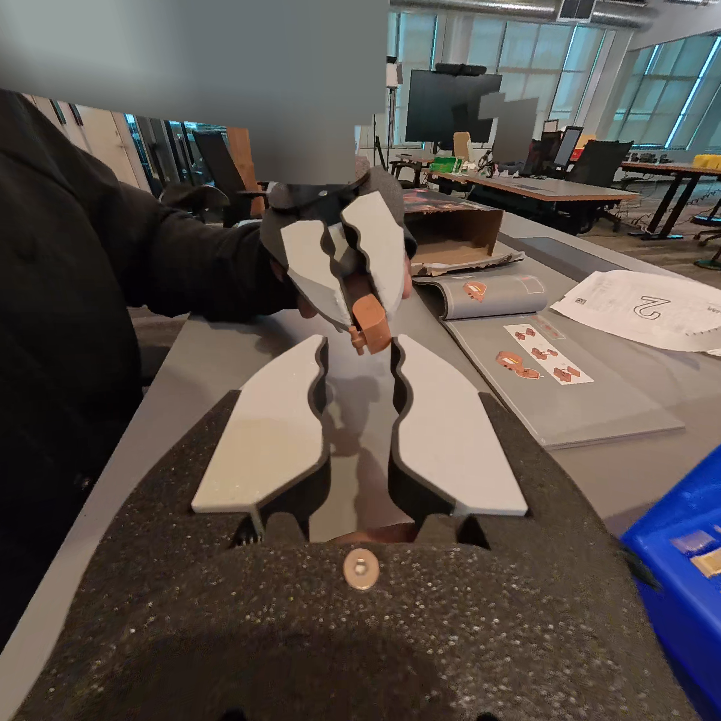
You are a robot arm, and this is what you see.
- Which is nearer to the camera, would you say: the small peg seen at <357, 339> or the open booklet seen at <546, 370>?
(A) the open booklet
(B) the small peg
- B
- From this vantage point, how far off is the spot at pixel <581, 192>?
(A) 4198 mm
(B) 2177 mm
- B
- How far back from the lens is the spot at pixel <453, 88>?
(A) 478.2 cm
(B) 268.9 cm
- A
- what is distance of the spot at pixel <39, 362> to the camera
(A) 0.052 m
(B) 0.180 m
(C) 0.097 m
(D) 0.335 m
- B
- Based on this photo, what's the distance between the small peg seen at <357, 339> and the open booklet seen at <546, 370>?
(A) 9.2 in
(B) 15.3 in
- A
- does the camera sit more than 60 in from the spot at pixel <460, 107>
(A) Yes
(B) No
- A
